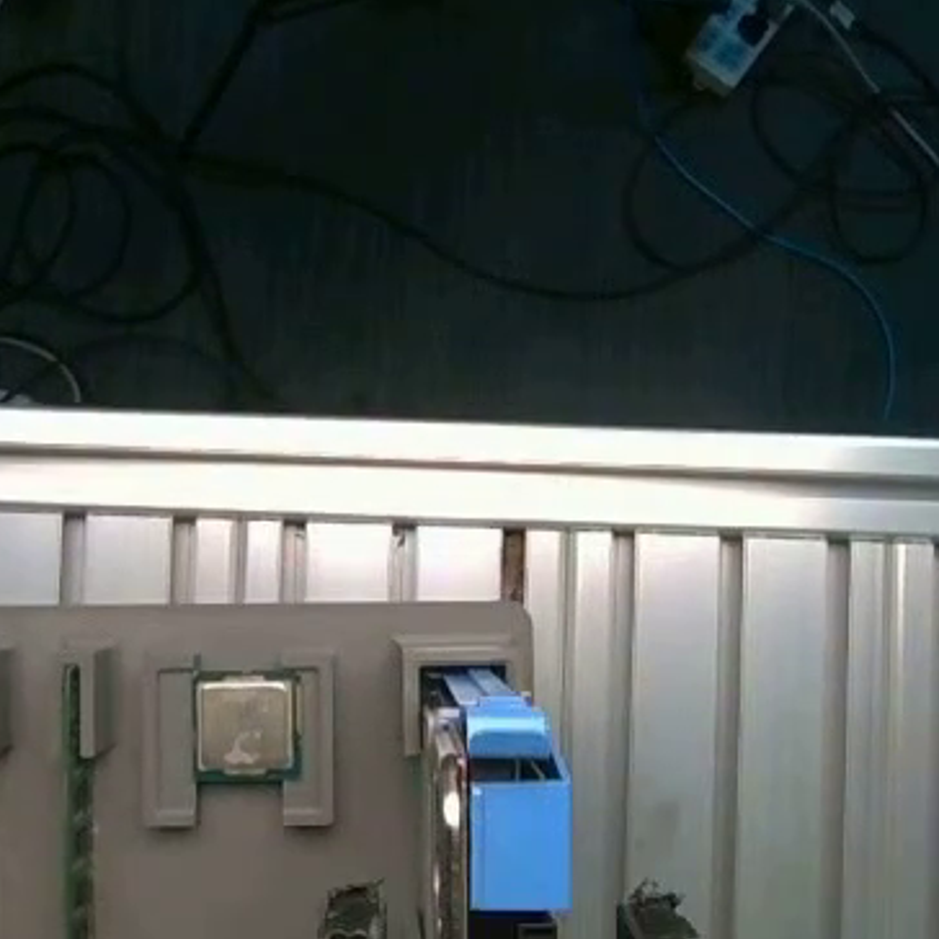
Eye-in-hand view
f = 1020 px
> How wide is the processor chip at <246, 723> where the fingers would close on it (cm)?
3.3 cm
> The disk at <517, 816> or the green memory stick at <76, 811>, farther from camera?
the green memory stick
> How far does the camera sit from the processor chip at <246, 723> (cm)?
34.6 cm
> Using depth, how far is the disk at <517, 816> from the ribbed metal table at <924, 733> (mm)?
233 mm
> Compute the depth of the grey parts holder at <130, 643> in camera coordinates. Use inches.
14.1 in
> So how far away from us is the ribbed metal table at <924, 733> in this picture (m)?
0.371 m
